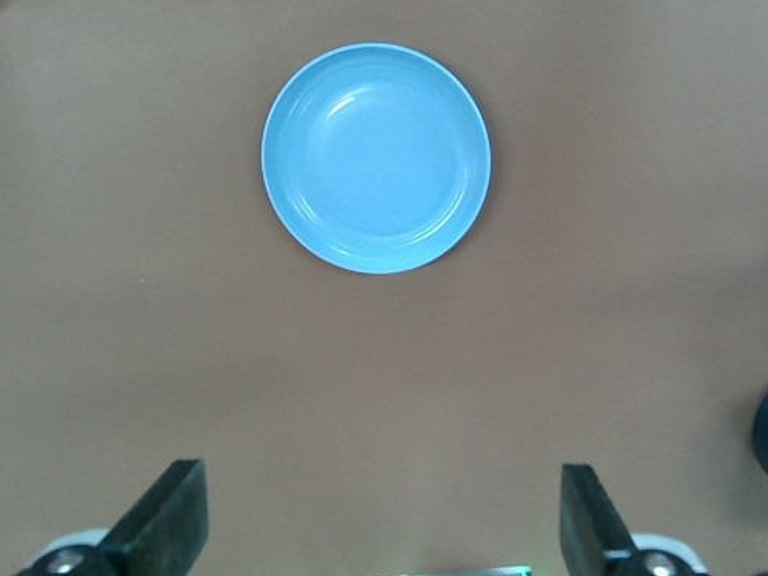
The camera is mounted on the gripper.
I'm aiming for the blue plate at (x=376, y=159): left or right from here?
Left, judging by the image.
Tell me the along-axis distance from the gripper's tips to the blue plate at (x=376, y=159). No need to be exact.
Around 15 in forward.
